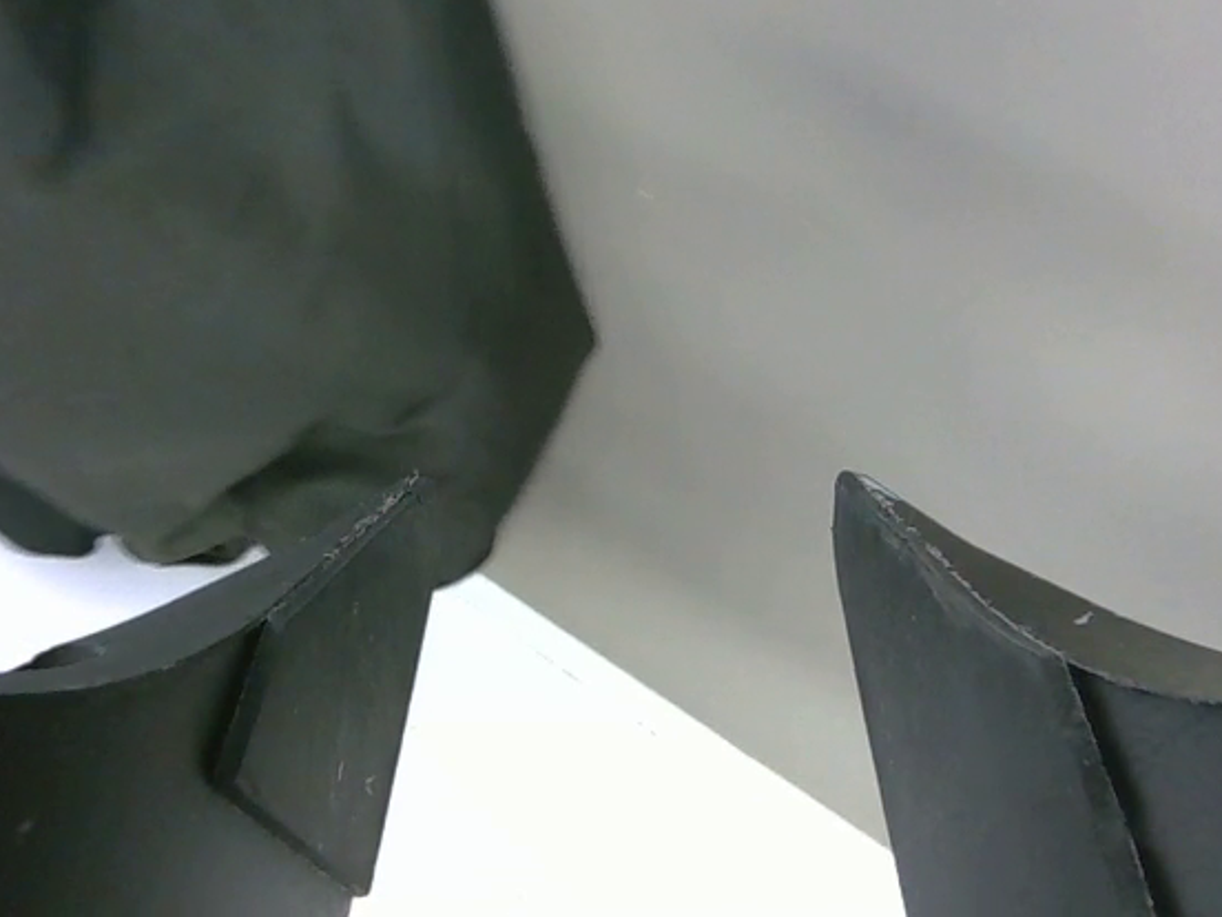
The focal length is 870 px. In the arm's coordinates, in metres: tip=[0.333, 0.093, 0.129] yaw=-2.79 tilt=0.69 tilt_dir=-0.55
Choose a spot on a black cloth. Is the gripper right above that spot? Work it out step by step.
Black cloth: pixel (218, 229)
Where the gripper would land: (814, 339)
Gap right in the picture ≈ -0.117 m
Gap up in the picture ≈ 0.036 m
Picture right, in the arm's axes = (cos(yaw), sin(yaw)) = (cos(-2.79), sin(-2.79)) = (-0.939, -0.344)
Picture up, in the arm's axes = (-sin(yaw), cos(yaw)) = (0.344, -0.939)
Move = gap right * picture right + gap up * picture up = -0.117 * (-0.939, -0.344) + 0.036 * (0.344, -0.939) = (0.122, 0.006) m
New position = tip + move = (0.333, 0.093) + (0.122, 0.006) = (0.455, 0.099) m
Distance to move = sqrt(0.122^2 + 0.006^2) = 0.122 m
Lined up (within 0.02 m)? 0.122 >= 0.02, so no
